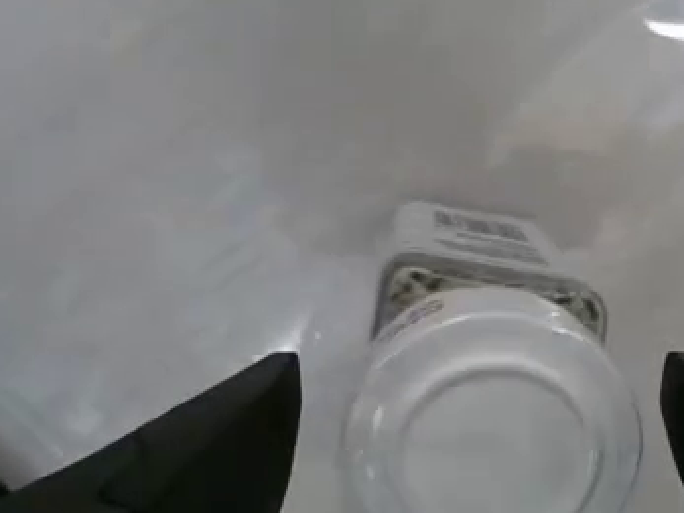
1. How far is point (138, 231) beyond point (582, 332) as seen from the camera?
4.6 inches
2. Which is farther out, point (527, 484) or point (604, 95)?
point (604, 95)
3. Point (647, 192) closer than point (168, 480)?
no
